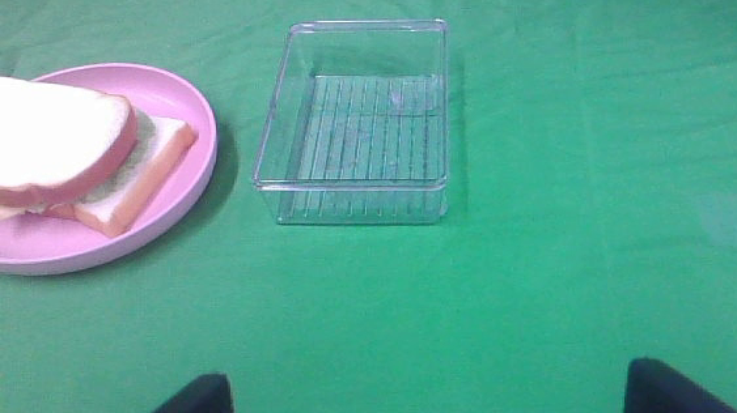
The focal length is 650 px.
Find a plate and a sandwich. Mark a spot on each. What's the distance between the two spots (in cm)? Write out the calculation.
Plate: pixel (39, 246), depth: about 45.6 cm
Sandwich: pixel (85, 158), depth: about 44.4 cm
Difference in the image plane: about 7.0 cm
Depth difference = 45.6 - 44.4 = 1.2 cm
Distance = sqrt(difference in the image plane^2 + depth difference^2) = sqrt(7.0^2 + 1.2^2) = 7.1 cm
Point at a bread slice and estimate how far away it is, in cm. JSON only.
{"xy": [68, 135], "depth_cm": 45.8}
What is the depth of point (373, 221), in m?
0.463
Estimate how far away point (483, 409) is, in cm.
37.5
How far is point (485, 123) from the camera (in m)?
0.531
